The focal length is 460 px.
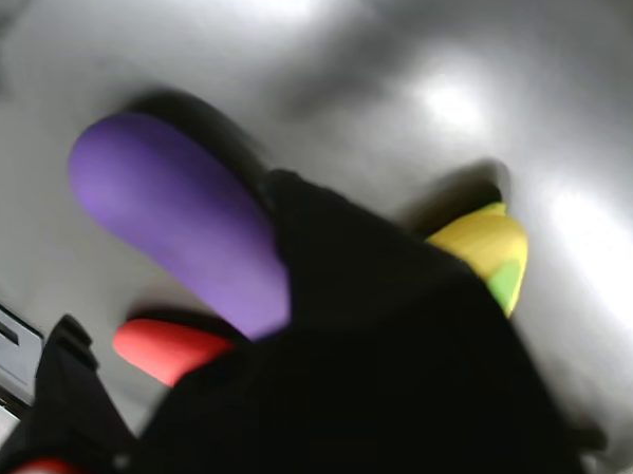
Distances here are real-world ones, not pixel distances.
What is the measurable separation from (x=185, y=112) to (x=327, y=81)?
50 millimetres

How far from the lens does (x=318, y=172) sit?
6.00 inches

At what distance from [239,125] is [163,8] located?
0.048 m

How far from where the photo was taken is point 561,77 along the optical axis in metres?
0.113

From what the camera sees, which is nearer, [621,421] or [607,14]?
[607,14]

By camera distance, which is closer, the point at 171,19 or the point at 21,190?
the point at 171,19

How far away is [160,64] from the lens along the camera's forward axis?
0.134m

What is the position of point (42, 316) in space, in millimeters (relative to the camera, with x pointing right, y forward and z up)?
(-178, 250, -51)

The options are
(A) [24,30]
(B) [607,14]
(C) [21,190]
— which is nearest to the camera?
(B) [607,14]

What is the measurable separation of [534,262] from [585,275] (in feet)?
0.090

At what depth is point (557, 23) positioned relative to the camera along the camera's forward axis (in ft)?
0.336

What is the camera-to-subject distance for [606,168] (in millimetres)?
128

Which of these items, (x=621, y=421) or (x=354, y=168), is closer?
(x=354, y=168)

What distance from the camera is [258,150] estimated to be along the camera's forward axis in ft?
0.493

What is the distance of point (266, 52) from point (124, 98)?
0.185ft

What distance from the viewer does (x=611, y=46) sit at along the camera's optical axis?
3.98 inches

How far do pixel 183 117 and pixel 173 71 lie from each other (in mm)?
18

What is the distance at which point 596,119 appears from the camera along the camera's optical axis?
0.388 feet

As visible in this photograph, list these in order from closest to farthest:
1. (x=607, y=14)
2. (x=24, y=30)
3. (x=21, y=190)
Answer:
(x=607, y=14), (x=24, y=30), (x=21, y=190)

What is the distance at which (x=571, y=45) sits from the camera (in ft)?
0.346

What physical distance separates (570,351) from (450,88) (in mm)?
147

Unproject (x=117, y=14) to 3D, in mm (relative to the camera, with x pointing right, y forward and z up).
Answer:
(-65, 123, 75)

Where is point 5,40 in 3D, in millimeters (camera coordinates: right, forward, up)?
(-125, 132, 82)
